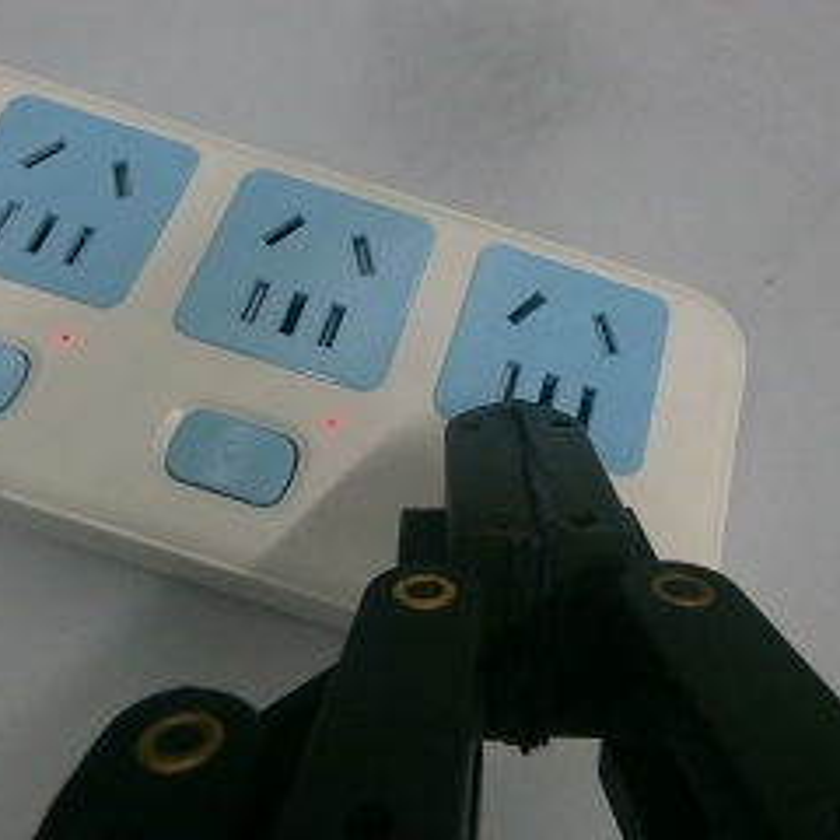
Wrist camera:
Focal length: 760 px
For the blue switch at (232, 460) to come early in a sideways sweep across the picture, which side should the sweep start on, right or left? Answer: left
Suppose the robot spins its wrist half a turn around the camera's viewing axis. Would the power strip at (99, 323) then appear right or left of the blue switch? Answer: right
